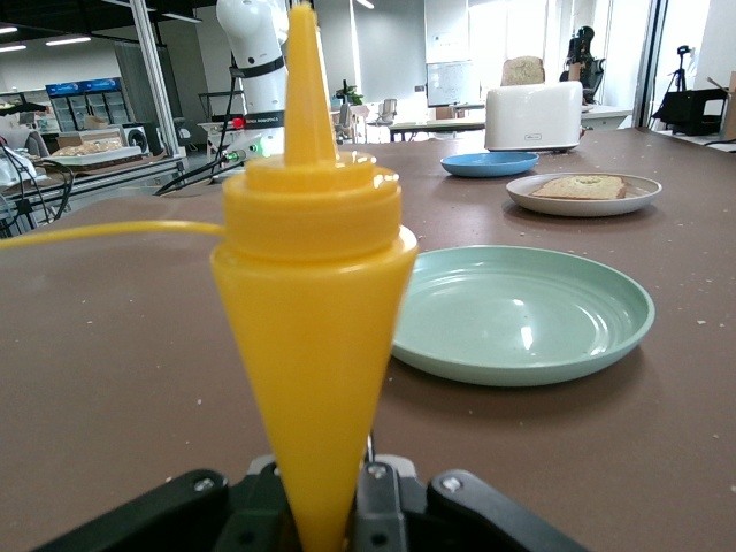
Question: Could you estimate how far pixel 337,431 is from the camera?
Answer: Estimated at 3.5 in.

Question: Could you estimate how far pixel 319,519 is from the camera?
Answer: Estimated at 4.2 in.

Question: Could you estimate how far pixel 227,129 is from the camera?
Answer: Estimated at 44.2 in.

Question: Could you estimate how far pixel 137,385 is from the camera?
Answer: Estimated at 11.4 in.

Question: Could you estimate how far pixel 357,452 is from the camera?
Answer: Estimated at 3.9 in.

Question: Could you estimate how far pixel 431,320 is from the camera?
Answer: Estimated at 13.1 in.

